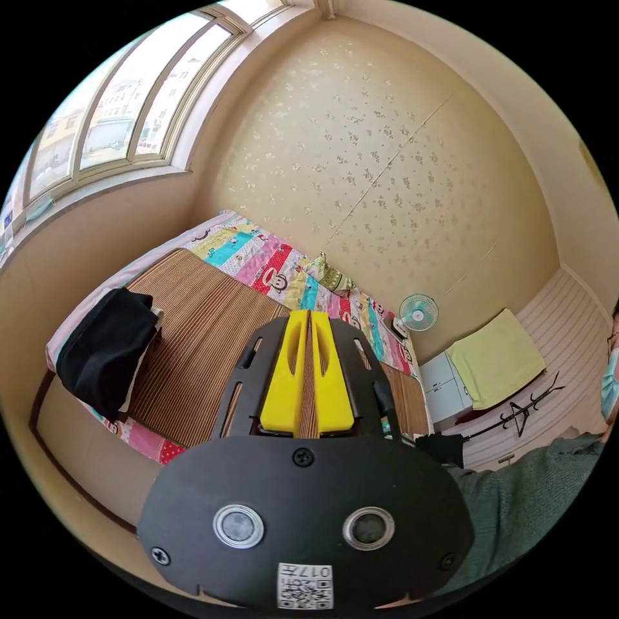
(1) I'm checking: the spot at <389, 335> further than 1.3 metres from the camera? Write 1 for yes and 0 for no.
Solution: 1
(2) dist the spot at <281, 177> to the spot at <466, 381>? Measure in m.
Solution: 3.94 metres.
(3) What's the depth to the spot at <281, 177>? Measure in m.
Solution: 1.72 metres.
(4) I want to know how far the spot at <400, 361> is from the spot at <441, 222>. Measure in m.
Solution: 1.77 metres.
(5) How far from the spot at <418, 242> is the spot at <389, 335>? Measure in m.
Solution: 1.23 metres.
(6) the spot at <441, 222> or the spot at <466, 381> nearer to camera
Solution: The spot at <441, 222>.
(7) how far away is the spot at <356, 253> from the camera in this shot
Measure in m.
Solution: 2.16 metres.
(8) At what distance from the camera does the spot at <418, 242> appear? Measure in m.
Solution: 1.94 metres.
